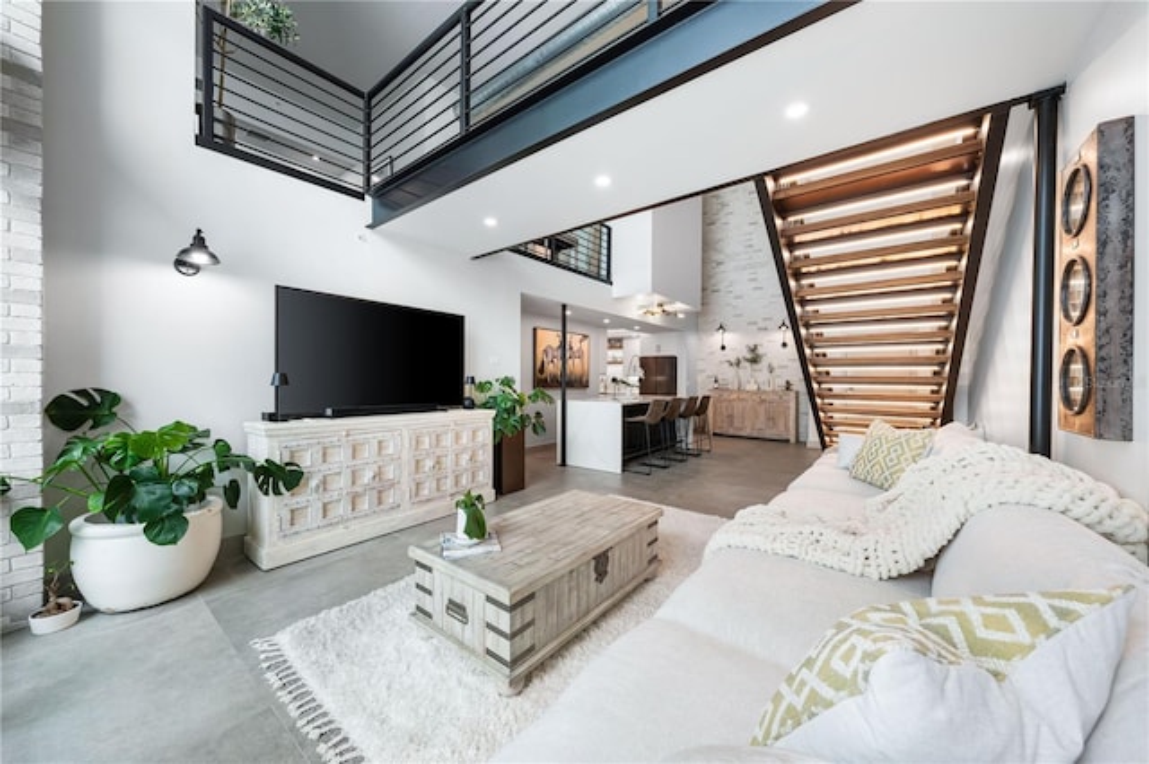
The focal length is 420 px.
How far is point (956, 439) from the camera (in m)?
2.404
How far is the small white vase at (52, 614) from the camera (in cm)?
191.8
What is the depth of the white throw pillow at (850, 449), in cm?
316.6
